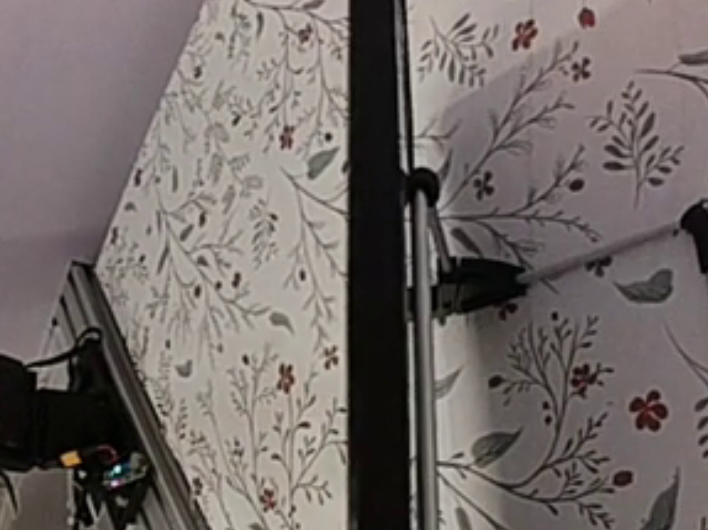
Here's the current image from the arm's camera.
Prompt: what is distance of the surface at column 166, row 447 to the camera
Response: ~63 cm.

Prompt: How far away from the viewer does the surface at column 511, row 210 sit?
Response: ~39 cm.

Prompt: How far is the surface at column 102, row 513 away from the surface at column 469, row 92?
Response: ~51 cm.

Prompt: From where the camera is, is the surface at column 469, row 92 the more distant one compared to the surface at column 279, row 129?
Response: No.

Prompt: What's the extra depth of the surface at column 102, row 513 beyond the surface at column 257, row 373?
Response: ~16 cm.

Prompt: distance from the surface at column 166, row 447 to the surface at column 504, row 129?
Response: ~37 cm.

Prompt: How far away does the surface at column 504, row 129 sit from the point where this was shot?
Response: ~41 cm.

